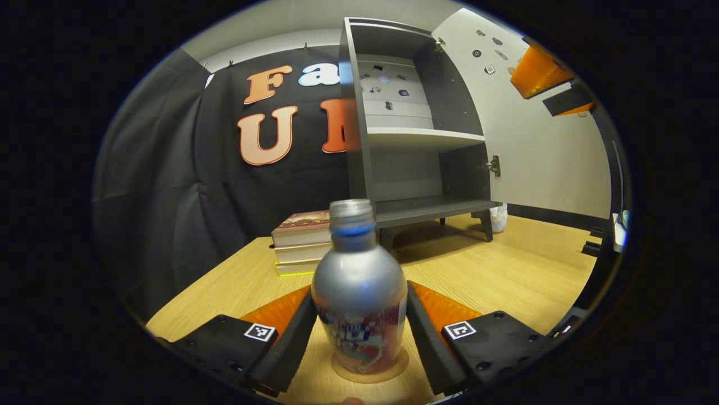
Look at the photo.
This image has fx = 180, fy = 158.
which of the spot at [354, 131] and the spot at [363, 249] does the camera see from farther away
It would be the spot at [354, 131].
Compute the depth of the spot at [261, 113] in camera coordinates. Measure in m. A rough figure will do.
Approximately 0.72 meters.
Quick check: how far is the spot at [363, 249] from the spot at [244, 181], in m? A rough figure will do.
That's roughly 0.89 meters.
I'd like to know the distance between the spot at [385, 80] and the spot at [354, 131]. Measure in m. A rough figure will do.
approx 0.48 meters
